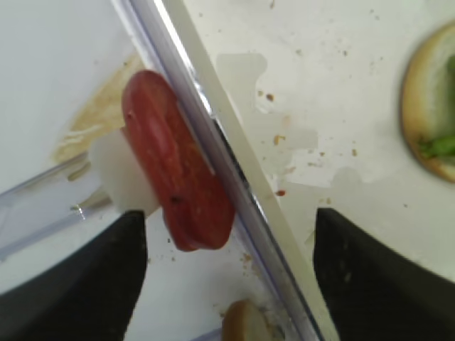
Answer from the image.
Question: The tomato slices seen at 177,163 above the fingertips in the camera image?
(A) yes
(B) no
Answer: A

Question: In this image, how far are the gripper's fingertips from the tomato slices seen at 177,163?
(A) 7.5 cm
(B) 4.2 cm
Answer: B

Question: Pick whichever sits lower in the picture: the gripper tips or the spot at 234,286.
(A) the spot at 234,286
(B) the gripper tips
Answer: A

